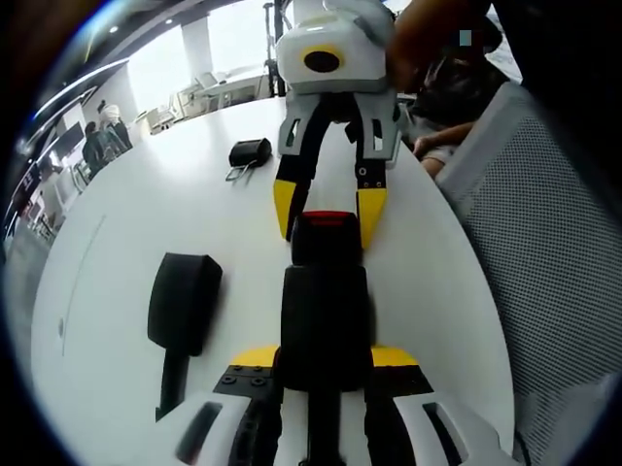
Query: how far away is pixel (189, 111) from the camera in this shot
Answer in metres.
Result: 2.532m
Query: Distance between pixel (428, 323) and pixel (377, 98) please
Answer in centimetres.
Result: 17.5cm
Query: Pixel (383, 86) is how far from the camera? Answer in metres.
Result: 0.112m
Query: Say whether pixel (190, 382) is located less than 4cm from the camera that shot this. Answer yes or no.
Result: no
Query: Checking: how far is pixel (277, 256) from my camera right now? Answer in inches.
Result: 6.5in
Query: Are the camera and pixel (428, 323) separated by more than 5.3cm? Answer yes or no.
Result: yes
